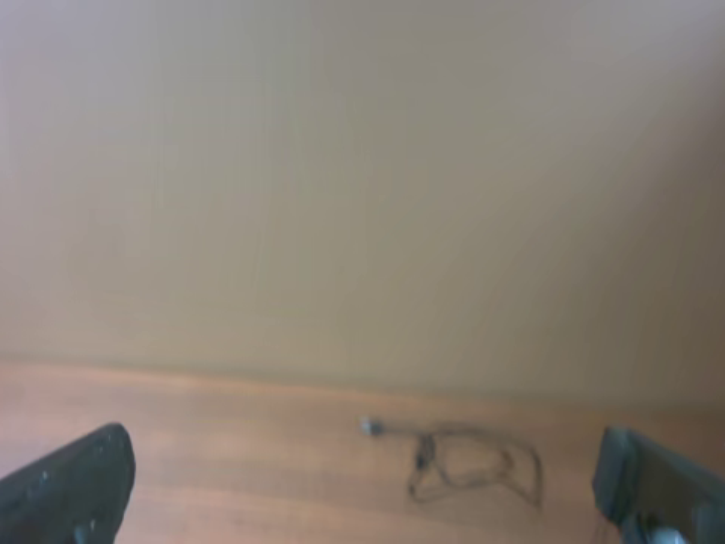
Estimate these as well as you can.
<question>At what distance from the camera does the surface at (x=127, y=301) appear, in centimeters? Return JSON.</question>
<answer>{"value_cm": 79.0}</answer>
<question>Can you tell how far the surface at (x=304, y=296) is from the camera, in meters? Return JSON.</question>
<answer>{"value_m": 0.742}</answer>
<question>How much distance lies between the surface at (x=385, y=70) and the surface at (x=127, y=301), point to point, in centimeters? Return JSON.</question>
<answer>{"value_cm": 53.4}</answer>
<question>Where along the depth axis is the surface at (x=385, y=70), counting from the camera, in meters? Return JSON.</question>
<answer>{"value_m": 0.620}</answer>
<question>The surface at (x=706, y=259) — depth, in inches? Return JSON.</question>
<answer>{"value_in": 25.1}</answer>
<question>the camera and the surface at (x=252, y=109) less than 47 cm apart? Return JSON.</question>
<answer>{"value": false}</answer>
